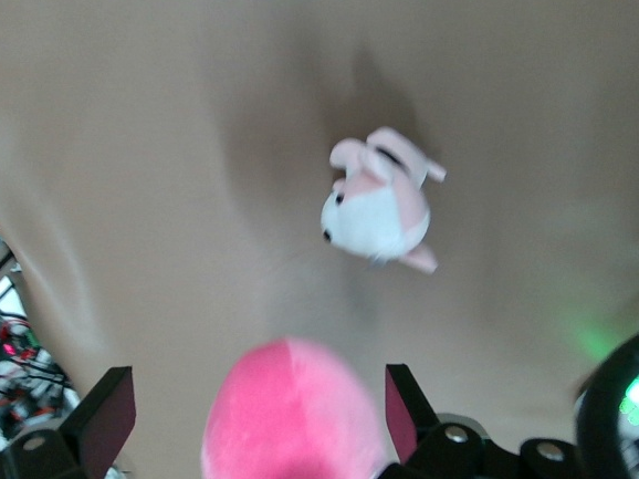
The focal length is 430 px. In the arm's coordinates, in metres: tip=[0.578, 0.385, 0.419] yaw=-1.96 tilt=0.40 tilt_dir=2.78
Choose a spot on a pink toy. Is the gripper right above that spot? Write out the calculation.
Pink toy: at (357, 206)
Where the gripper would land: (271, 100)
Gap right in the image ≈ 0.093 m
Gap up in the image ≈ -0.089 m
Image right, in the arm's axes = (cos(yaw), sin(yaw)) = (cos(-1.96), sin(-1.96)) = (-0.379, -0.925)
Image up, in the arm's axes = (-sin(yaw), cos(yaw)) = (0.925, -0.379)
Move = gap right * image right + gap up * image up = 0.093 * (-0.379, -0.925) + (-0.089) * (0.925, -0.379) = (-0.118, -0.052) m
New position = tip + move = (0.578, 0.385) + (-0.118, -0.052) = (0.460, 0.333) m
Length of the move = sqrt((-0.118)^2 + (-0.052)^2) = 0.129 m
Lined up (within 0.02 m)? 0.129 >= 0.02, so no
